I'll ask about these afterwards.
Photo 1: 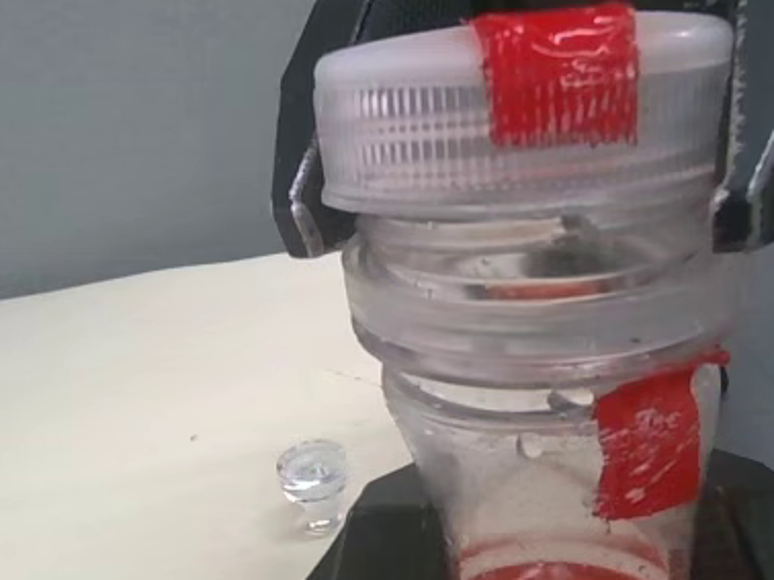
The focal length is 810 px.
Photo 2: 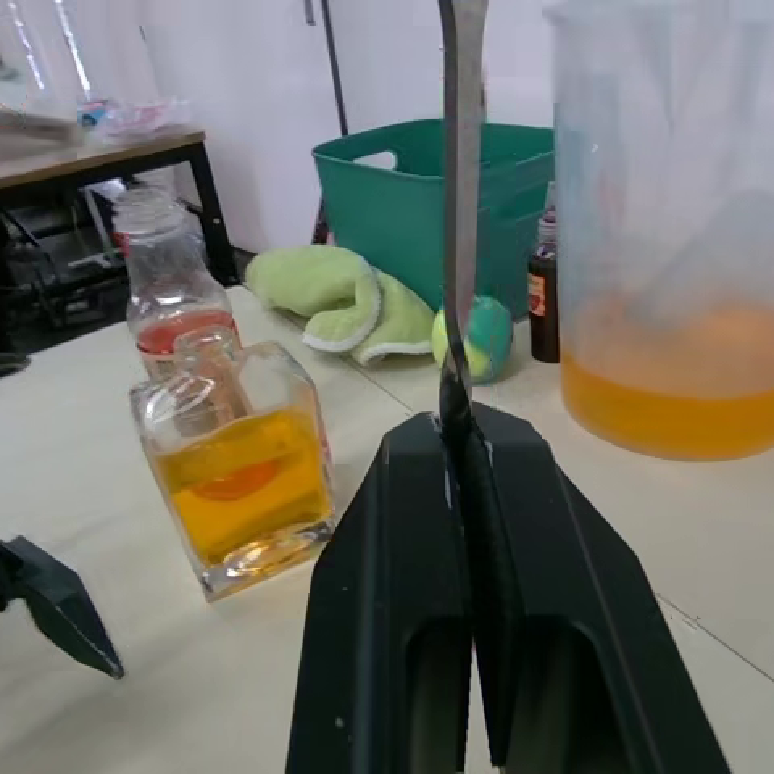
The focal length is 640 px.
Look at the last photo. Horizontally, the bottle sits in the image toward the left.
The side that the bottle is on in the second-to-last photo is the right.
